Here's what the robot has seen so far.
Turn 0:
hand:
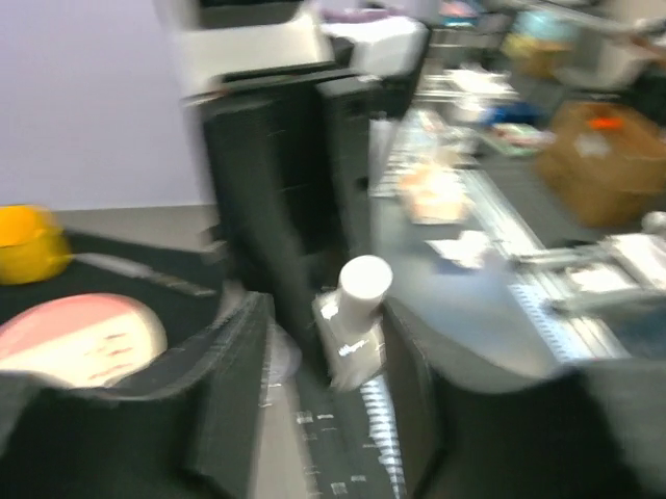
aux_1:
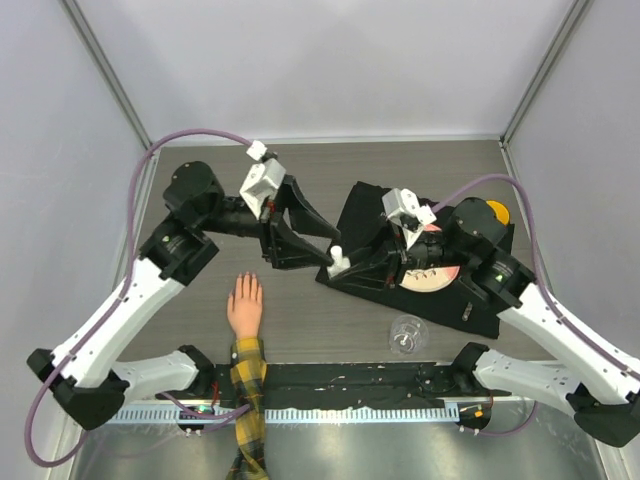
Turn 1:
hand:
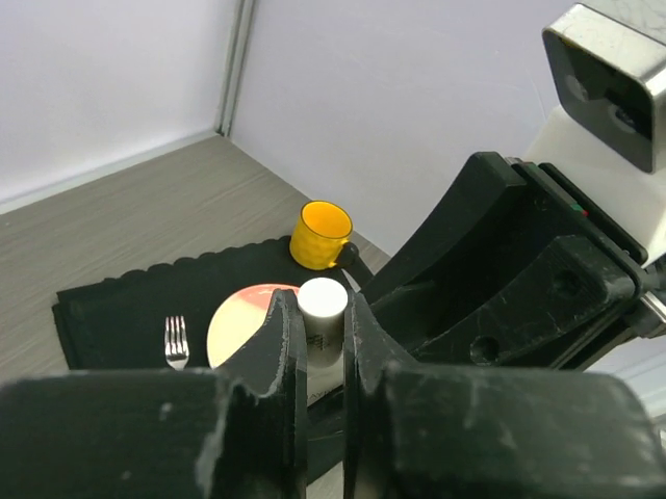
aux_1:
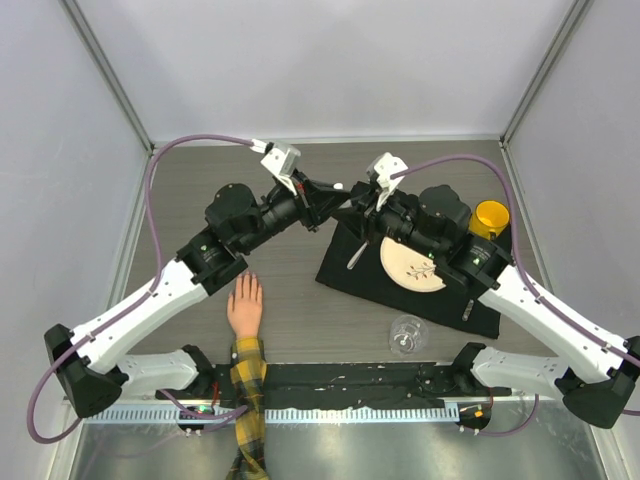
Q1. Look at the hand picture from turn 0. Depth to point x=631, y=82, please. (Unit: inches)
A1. 106.6

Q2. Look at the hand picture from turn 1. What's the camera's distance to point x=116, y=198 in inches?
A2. 26.0

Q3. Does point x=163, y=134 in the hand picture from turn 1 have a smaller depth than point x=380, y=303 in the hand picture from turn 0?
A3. no

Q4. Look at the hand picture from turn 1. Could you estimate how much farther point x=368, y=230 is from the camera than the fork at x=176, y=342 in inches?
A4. 12.9

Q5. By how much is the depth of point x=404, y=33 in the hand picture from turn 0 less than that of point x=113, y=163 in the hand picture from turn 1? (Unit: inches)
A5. 12.3

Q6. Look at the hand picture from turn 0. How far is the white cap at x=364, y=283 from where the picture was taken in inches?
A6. 5.2

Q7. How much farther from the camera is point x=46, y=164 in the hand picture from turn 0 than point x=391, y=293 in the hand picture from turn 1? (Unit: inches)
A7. 20.9

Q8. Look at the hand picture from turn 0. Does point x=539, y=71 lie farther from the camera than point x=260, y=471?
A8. yes

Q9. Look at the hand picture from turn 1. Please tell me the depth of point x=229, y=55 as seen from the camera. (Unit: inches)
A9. 31.6

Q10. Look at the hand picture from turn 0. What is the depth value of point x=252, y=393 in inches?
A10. 4.6

